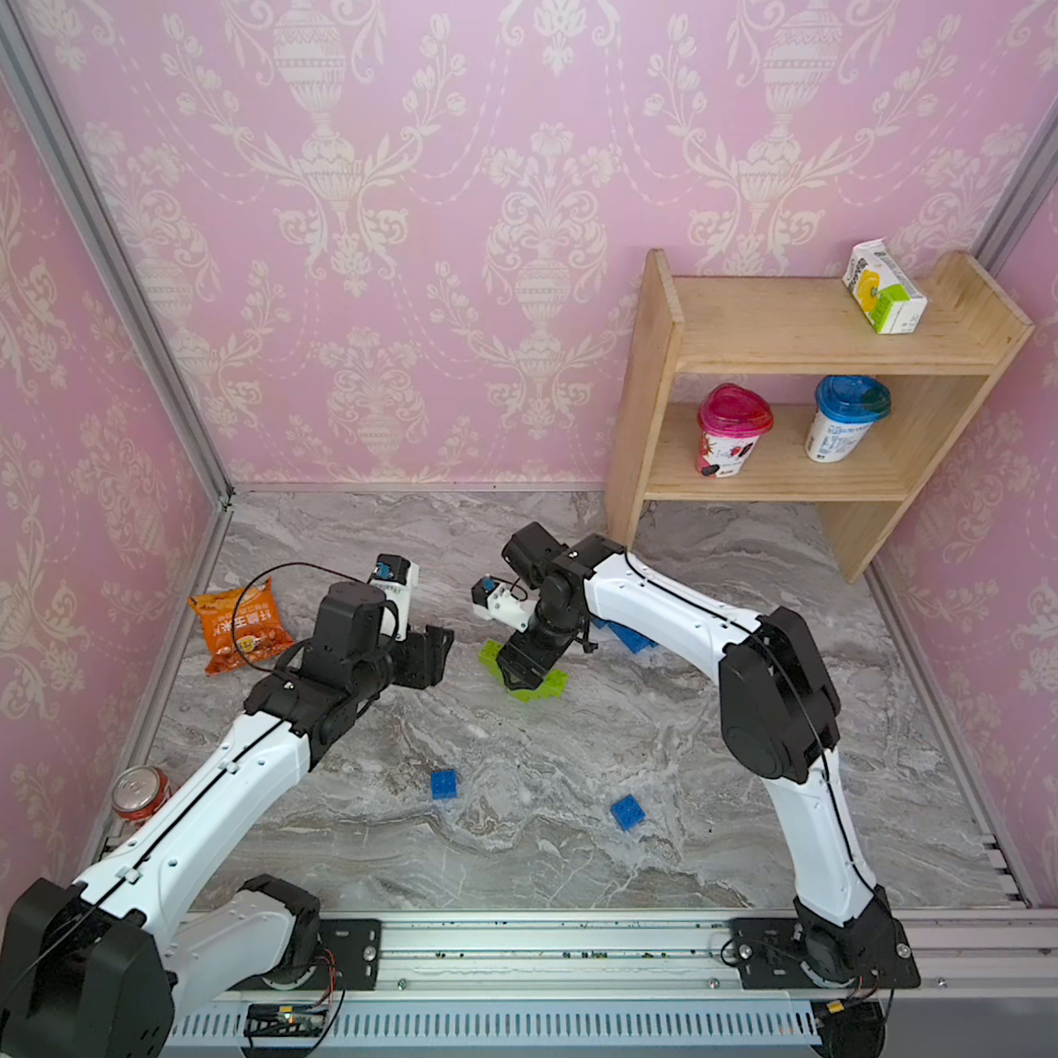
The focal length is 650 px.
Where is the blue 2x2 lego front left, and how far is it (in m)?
(444, 783), 0.868 m
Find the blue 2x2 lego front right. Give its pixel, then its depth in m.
(628, 813), 0.839 m
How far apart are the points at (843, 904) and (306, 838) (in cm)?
61.6
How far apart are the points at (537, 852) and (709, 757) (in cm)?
27.2
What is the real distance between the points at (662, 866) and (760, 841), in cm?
13.4
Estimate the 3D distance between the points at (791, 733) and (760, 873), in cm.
36.0
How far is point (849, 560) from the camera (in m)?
1.08
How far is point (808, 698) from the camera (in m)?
0.58
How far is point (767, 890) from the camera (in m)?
0.80
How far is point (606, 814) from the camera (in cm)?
85.7
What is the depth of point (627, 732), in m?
0.93
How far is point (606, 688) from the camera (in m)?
0.97
